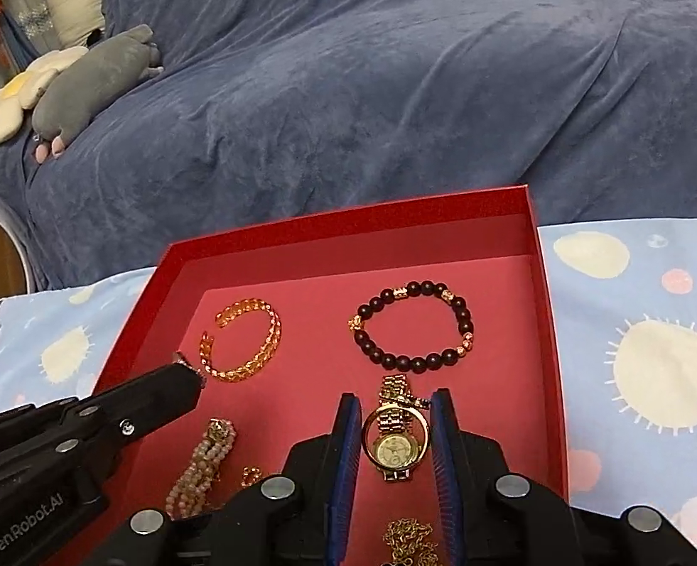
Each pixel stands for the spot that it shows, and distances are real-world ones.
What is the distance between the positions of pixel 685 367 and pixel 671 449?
0.147 ft

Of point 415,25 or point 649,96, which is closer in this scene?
point 649,96

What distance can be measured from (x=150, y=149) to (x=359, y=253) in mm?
700

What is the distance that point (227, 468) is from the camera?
21.2 centimetres

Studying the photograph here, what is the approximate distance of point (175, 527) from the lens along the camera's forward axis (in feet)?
0.230

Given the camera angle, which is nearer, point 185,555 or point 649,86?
point 185,555

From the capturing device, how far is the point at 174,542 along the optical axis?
0.221 feet

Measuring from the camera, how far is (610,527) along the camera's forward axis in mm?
61

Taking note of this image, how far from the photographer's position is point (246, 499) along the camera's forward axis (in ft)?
0.246

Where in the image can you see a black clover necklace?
(411, 562)

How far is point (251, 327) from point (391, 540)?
16.1 centimetres

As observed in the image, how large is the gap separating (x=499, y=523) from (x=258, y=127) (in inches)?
28.51

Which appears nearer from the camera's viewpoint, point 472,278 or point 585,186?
point 472,278

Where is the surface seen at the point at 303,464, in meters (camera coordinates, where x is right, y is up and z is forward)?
(-0.011, -0.040, 0.090)

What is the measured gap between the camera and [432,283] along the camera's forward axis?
0.795 feet

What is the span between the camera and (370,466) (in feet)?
0.619

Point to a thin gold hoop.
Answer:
(397, 434)

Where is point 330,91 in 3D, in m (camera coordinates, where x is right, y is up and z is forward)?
(-0.033, 0.299, 0.643)

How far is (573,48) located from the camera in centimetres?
50.8
